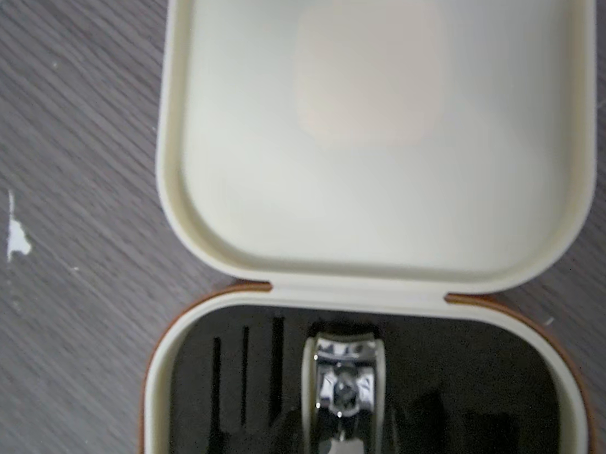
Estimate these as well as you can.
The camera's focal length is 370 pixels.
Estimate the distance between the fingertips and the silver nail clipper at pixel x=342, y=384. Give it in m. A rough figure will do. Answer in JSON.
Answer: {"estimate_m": 0.02}
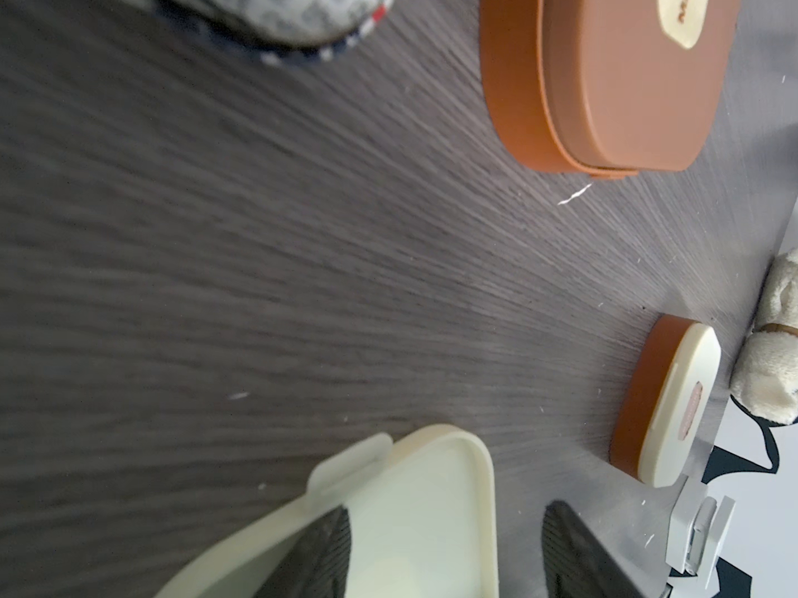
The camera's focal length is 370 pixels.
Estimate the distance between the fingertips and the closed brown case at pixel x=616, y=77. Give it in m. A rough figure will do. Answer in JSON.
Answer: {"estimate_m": 0.11}
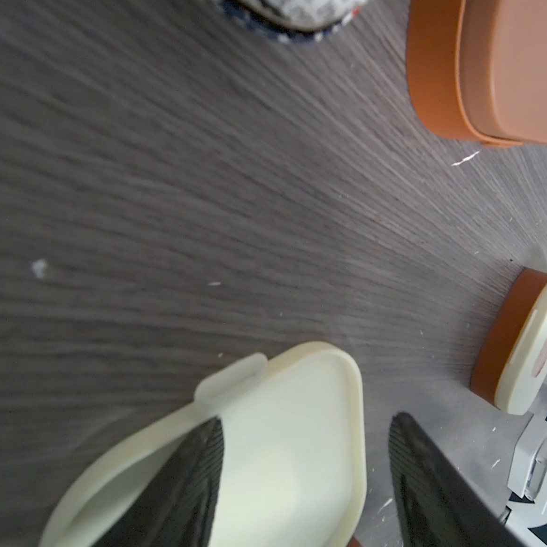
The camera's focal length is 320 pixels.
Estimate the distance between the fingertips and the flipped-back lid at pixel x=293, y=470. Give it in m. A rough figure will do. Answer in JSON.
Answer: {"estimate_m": 0.04}
